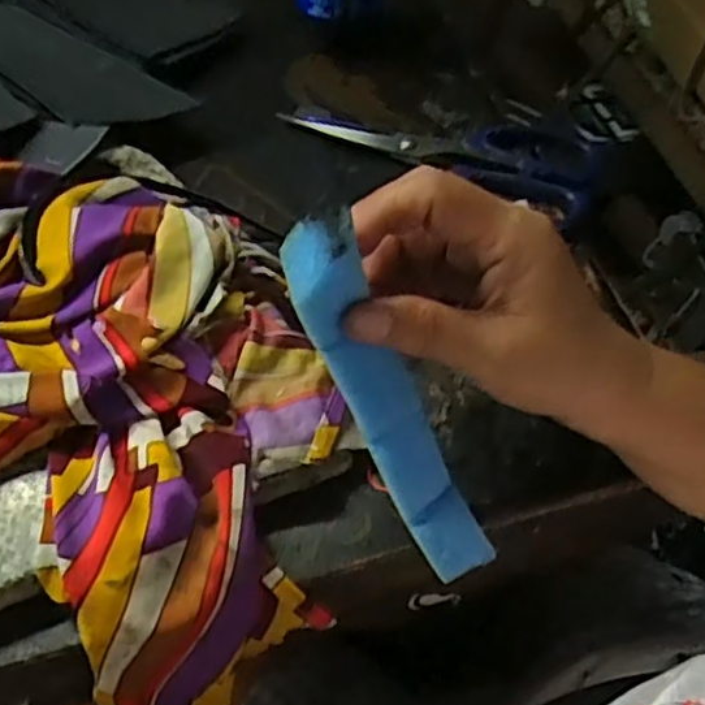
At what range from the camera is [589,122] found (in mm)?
1161

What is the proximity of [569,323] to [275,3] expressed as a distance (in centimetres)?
36.9

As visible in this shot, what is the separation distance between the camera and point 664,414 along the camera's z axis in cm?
29.2

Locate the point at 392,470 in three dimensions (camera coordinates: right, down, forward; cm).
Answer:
(1.6, 4.8, 29.2)

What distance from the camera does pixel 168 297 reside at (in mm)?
337

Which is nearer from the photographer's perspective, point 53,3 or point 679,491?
point 679,491

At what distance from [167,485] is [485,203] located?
6.39 inches

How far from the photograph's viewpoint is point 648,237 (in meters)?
1.223

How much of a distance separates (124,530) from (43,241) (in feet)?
0.469

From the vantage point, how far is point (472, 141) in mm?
474

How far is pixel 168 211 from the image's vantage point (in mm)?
368

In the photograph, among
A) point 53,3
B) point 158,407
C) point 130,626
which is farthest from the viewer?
point 53,3

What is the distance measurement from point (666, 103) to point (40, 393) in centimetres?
93.9

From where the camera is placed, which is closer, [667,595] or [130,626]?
[130,626]

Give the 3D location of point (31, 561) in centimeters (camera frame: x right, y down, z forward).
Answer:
(-12.5, 8.3, 28.9)

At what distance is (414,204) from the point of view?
0.847ft

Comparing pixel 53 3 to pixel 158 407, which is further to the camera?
pixel 53 3

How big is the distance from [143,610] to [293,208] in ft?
0.867

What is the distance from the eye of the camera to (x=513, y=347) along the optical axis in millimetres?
268

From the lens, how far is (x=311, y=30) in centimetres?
52.3

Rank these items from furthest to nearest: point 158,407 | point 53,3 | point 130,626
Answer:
point 53,3 → point 158,407 → point 130,626

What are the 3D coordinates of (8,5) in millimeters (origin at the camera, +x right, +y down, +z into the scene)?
(-207, -203, 497)

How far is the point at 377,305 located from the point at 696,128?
863 mm
